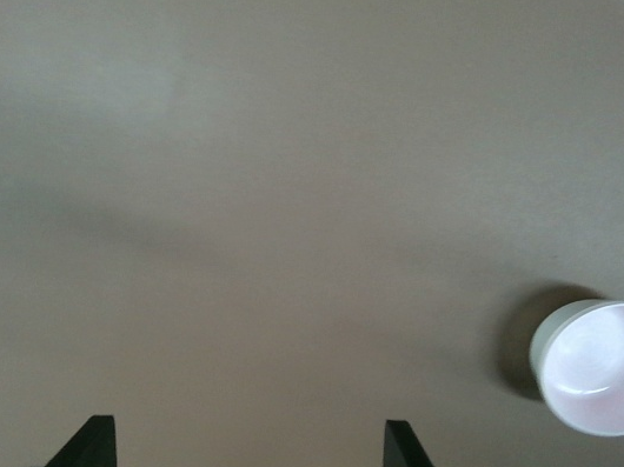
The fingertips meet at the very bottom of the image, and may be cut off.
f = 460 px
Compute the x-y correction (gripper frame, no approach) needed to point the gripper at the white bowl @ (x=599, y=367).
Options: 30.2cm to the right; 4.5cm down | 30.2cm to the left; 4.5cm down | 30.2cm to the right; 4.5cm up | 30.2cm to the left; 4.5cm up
30.2cm to the right; 4.5cm down

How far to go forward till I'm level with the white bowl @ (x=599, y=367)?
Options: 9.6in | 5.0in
9.6in

